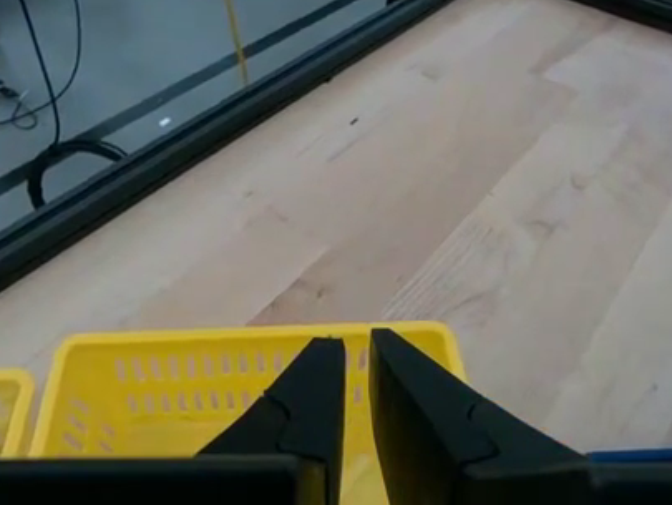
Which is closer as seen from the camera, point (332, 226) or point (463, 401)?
point (463, 401)

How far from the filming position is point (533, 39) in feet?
1.602

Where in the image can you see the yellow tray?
[186,382]

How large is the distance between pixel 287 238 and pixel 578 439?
179 mm

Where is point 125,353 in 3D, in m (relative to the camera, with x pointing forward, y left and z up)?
(0.205, 0.082, -0.039)

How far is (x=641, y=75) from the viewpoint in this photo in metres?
0.458

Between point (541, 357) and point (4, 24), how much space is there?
2.508 m

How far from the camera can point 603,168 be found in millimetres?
376

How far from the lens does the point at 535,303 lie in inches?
11.71

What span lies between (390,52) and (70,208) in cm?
29.3

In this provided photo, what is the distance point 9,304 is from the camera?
27.0 cm

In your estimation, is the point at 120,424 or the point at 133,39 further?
the point at 133,39

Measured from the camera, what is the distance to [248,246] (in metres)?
0.309

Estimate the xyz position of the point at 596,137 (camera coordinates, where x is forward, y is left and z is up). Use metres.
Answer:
(0.399, -0.188, 0.084)

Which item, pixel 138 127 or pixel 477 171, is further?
pixel 138 127

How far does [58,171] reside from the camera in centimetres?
141.4

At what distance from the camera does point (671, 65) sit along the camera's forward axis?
471 mm

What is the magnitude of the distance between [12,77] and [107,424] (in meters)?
2.075
